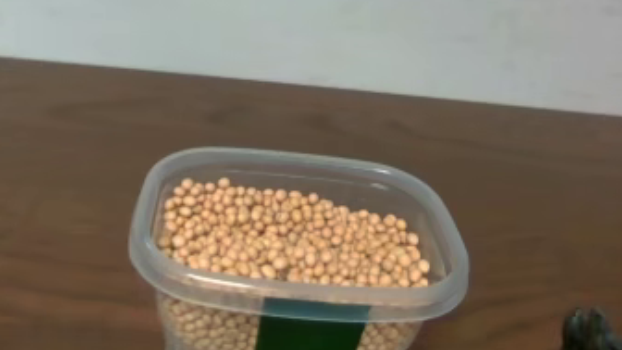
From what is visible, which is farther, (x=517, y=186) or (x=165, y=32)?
(x=165, y=32)

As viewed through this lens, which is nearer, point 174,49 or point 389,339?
point 389,339

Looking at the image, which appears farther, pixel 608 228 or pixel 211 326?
pixel 608 228

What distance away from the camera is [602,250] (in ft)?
1.420

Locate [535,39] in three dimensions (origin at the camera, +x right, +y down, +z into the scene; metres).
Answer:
(0.225, -0.137, 0.634)

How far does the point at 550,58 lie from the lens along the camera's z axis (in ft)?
2.119

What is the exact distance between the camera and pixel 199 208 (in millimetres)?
315

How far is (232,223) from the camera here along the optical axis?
309 mm

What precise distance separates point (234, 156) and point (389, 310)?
130mm

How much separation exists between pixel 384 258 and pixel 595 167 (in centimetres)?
32.2

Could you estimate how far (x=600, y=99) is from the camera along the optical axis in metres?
0.677

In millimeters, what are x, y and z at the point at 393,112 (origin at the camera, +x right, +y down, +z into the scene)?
(77, -61, 591)

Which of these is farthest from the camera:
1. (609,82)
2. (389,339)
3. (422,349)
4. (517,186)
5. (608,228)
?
(609,82)

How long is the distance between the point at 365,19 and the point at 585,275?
0.317m

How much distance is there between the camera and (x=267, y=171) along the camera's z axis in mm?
342

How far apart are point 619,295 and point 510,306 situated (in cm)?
7.6

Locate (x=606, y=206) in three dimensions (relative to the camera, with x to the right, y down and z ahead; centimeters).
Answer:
(22.5, 2.4, 48.9)

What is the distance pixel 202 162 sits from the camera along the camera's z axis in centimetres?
33.3

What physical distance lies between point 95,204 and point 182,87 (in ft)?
0.684

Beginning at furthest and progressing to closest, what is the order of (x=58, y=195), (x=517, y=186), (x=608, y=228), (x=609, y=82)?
1. (x=609, y=82)
2. (x=517, y=186)
3. (x=608, y=228)
4. (x=58, y=195)

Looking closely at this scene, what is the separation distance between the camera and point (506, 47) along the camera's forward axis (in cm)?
63.4

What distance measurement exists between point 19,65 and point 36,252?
301 mm

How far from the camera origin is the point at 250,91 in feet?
1.925
